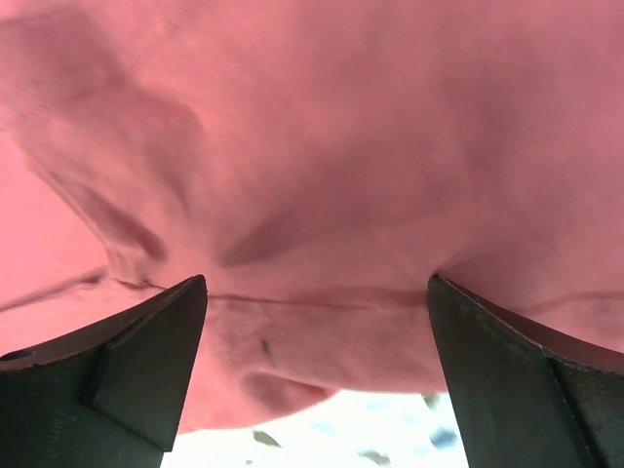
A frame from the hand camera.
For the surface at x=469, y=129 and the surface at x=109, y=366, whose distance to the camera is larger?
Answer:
surface at x=469, y=129
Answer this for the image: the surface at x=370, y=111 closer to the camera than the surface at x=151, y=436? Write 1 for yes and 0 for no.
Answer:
0
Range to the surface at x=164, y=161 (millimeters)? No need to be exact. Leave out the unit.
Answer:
144
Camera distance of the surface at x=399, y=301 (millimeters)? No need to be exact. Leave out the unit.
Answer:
155
